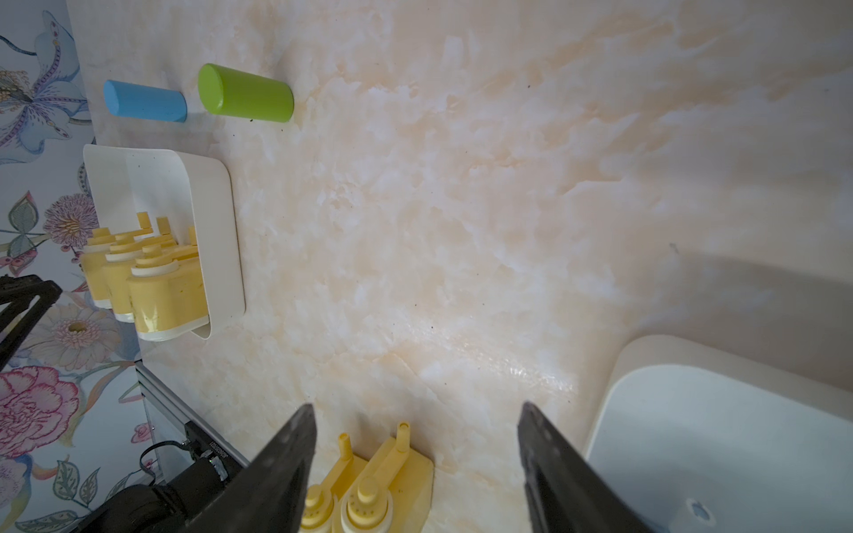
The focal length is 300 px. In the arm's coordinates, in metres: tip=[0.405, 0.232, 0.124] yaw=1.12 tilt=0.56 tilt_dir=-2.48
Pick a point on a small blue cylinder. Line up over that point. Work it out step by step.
Small blue cylinder: pixel (134, 101)
Going straight down, the gripper lands at: (504, 305)
Error right in the picture ~ -0.345 m
Error up in the picture ~ 0.140 m
Picture right, in the arm's axes = (cos(yaw), sin(yaw)) = (cos(1.12), sin(1.12)) = (0.436, 0.900)
Picture up, in the arm's axes = (-sin(yaw), cos(yaw)) = (-0.900, 0.436)
Move = error right * picture right + error up * picture up = -0.345 * (0.436, 0.900) + 0.140 * (-0.900, 0.436) = (-0.276, -0.249) m
Goal = tip + move = (0.405, 0.232) + (-0.276, -0.249) = (0.129, -0.017) m
Length of the move = sqrt((-0.276)**2 + (-0.249)**2) = 0.372 m
Already lined up (within 0.02 m)? 0.372 >= 0.02, so no
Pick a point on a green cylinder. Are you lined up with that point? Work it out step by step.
Green cylinder: pixel (235, 93)
Going straight down, the gripper lands at: (504, 305)
Error right in the picture ~ -0.179 m
Error up in the picture ~ 0.126 m
Picture right, in the arm's axes = (cos(yaw), sin(yaw)) = (cos(1.12), sin(1.12)) = (0.436, 0.900)
Picture up, in the arm's axes = (-sin(yaw), cos(yaw)) = (-0.900, 0.436)
Move = error right * picture right + error up * picture up = -0.179 * (0.436, 0.900) + 0.126 * (-0.900, 0.436) = (-0.191, -0.106) m
Goal = tip + move = (0.405, 0.232) + (-0.191, -0.106) = (0.214, 0.126) m
Length of the move = sqrt((-0.191)**2 + (-0.106)**2) = 0.218 m
Lined up (within 0.02 m)? 0.218 >= 0.02, so no
